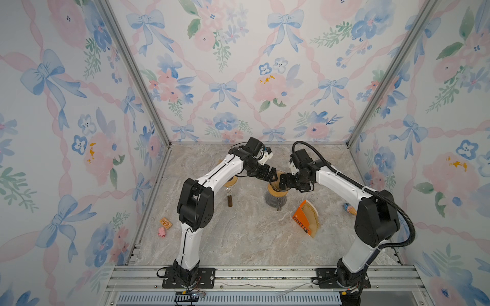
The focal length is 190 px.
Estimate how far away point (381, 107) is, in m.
1.011
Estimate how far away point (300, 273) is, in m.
0.777
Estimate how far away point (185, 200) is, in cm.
54.2
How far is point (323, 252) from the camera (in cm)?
82.5
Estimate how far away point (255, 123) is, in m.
1.179
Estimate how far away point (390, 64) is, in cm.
89.6
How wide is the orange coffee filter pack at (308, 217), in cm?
14.4
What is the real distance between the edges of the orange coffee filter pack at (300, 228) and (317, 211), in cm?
10.8
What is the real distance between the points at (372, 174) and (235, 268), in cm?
88.0
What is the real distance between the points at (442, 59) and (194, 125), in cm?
115.3
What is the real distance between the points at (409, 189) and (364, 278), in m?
0.420
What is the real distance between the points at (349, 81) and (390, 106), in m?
0.234
